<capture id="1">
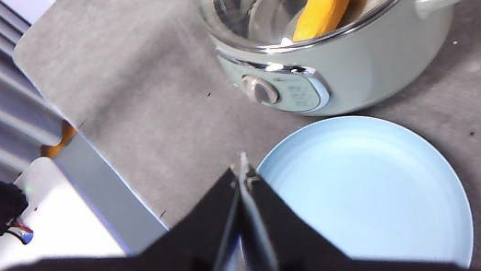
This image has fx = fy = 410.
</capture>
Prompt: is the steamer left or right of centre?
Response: Right

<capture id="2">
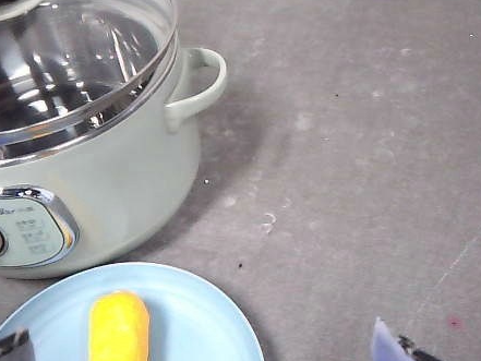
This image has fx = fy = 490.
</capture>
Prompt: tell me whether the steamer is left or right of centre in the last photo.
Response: Left

